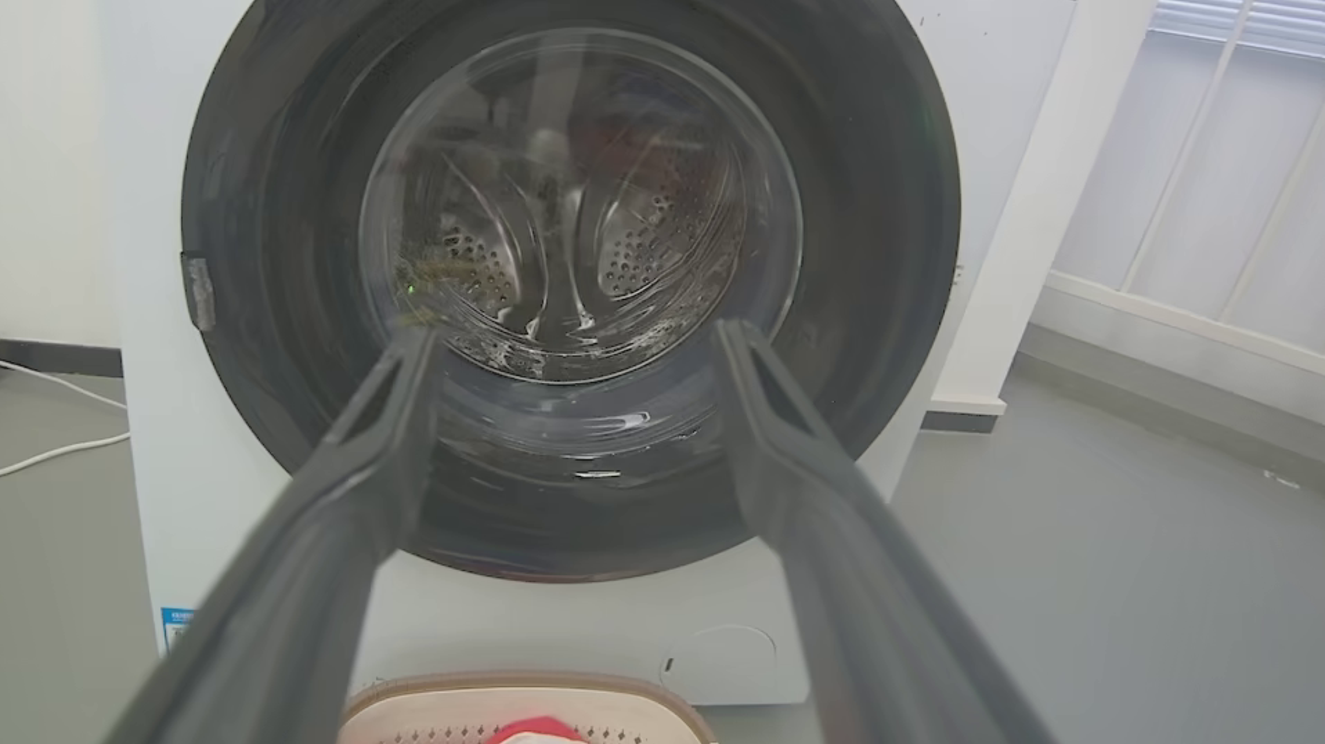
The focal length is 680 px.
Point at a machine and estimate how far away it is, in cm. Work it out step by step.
Pixel: (574, 85)
Edges: (116, 260), (979, 260)
Size in pixels = 979 − 116 = 863 px
True size ≈ 59.6 cm
Depth = focal length × true size / size in pixels = 680 × 59.6 / 863 = 47.0 cm
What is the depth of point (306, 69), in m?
0.377
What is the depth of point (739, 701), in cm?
67.4
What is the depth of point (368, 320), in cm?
47.4
